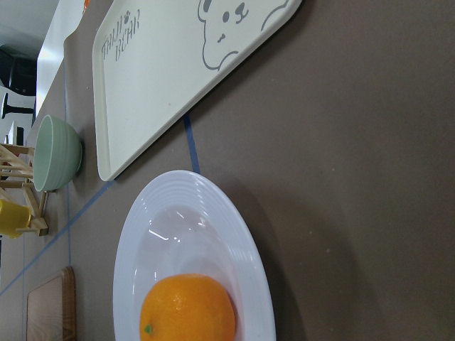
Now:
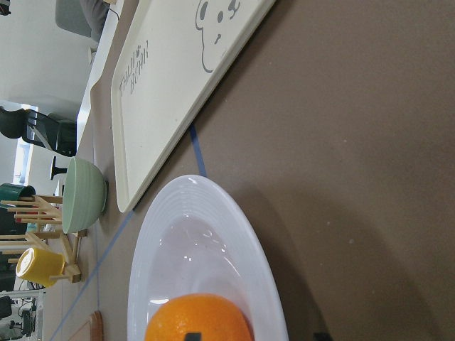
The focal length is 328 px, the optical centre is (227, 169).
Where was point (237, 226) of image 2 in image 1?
[235, 229]
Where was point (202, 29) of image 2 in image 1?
[204, 22]
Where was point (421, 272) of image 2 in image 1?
[377, 283]
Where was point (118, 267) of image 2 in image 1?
[94, 229]
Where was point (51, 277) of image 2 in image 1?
[17, 229]
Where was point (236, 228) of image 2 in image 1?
[234, 230]
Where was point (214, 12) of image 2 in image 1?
[219, 9]
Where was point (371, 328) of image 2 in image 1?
[334, 317]
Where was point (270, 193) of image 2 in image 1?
[261, 196]
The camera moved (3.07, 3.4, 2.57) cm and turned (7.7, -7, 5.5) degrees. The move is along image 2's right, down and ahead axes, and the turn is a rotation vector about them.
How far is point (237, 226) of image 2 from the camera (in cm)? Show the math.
Match in image 1: (235, 229)
Lens distortion: small
Corrected for the turn = (235, 229) rotated by (-7.7, 7, -5.5) degrees = (285, 274)
Parallax in x = 285 − 237 = 48 px
Pixels from centre = 285 − 227 = 58 px
Depth = (focal length × move right − pixels from centre × move ahead) ÷ parallax = (328 × 3.07 − 58 × 2.57) ÷ 48 = (1006.96 − 149.06) ÷ 48 = 857.9 ÷ 48 = 17.9 cm
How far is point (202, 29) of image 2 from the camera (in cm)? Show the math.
Match in image 1: (204, 22)
Lens distortion: small
Corrected for the turn = (204, 22) rotated by (-7.7, 7, -5.5) degrees = (233, 73)
Parallax in y = 73 − 29 = 44 px
Pixels from centre = 73 − 169 = -96 px
Depth = (focal length × move down − pixels from centre × move ahead) ÷ parallax = (328 × 3.4 − (-96) × 2.57) ÷ 44 = (1115.2 − (-246.72)) ÷ 44 = 1361.92 ÷ 44 = 31.0 cm
